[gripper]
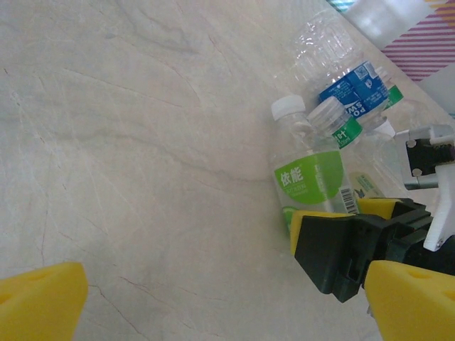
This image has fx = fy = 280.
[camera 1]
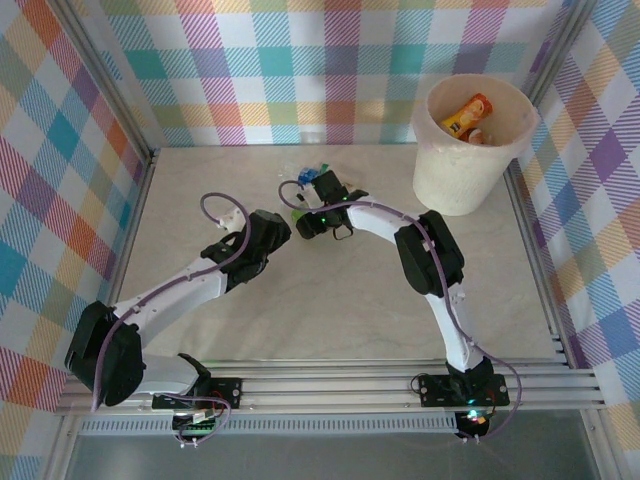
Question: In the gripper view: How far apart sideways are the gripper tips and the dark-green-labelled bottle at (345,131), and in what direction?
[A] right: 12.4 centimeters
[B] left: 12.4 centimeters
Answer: A

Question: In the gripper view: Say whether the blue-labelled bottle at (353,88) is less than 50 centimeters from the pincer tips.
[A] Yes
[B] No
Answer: A

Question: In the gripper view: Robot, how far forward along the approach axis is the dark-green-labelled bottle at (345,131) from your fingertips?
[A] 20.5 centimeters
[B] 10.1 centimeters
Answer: A

